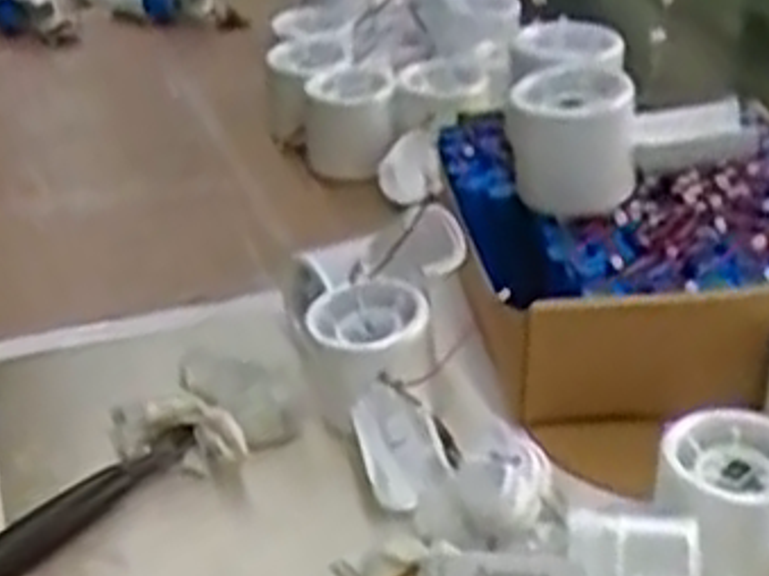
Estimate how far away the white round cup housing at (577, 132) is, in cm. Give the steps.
Opposite edges: (570, 63), (569, 219)
Real span ≈ 7.8 cm
Apparent span = √((570 − 569)² + (219 − 63)²) = 156 px
Focal length ≈ 1330 px
Depth = focal length × real span ÷ apparent span = 1330 × 7.8 ÷ 156 = 66.5 cm
